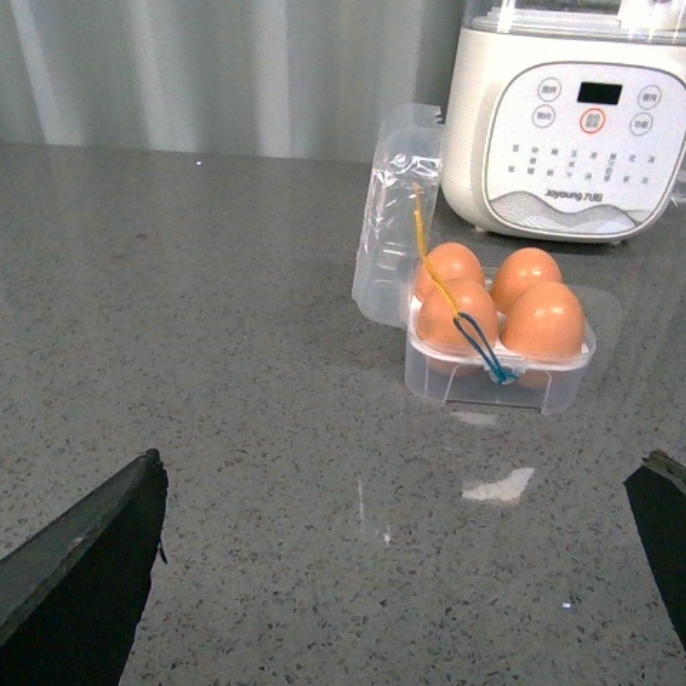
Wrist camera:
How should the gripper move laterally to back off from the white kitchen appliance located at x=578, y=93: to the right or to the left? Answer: left
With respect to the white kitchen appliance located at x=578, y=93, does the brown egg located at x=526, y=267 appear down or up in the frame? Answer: down
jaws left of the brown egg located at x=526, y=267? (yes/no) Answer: yes
